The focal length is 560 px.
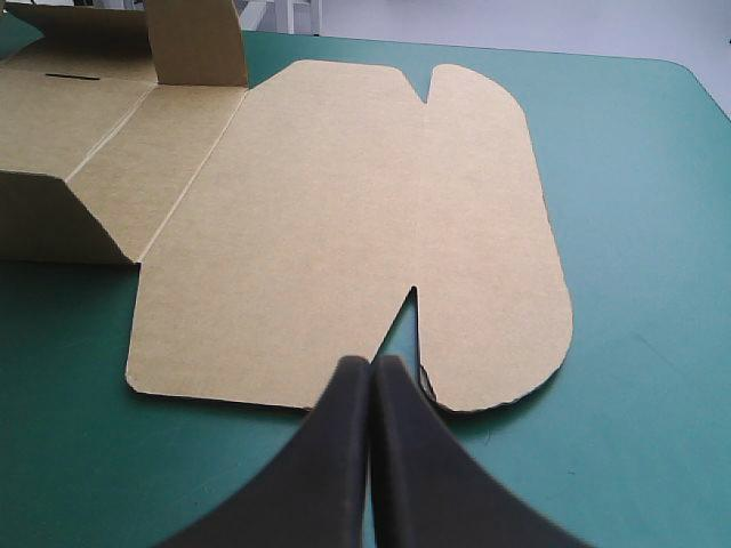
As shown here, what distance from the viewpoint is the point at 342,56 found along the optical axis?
664 millimetres

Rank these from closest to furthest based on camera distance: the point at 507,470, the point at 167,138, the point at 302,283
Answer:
the point at 507,470 → the point at 302,283 → the point at 167,138

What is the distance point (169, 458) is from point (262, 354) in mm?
72

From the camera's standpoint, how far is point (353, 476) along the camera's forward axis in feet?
0.247

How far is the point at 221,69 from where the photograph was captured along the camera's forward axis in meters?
0.558

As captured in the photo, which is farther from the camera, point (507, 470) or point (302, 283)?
point (302, 283)

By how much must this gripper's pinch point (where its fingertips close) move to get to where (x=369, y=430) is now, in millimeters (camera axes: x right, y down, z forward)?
(0, 1, -22)

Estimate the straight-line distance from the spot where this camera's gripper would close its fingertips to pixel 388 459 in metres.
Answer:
0.041

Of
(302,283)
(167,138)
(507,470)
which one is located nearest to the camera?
(507,470)

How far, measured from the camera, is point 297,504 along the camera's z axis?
2.66 inches

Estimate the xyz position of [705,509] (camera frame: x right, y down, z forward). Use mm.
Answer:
(160, 123, 267)

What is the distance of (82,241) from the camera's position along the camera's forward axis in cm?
35.1

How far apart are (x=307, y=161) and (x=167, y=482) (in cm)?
29.4

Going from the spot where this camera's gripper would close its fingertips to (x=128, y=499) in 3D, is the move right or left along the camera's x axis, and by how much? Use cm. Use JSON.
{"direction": "left", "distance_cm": 10.9}

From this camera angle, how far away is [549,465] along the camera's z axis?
0.919ft

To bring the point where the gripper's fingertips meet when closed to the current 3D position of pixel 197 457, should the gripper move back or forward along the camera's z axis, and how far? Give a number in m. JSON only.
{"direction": "forward", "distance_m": 0.154}

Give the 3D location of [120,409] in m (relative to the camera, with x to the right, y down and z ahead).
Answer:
(-0.126, 0.084, 0.295)

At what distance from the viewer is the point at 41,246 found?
1.174 ft

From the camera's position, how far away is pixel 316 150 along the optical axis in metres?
0.506

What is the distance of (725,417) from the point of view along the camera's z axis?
0.306 m

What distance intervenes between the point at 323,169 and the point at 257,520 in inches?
16.99

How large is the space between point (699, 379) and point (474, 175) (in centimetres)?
22.9

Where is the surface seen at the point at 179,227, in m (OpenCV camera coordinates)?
(-0.133, -0.014, 0.409)

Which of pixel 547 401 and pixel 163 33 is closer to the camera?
pixel 547 401

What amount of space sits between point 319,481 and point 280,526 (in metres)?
0.012

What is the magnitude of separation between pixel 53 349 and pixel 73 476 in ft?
0.277
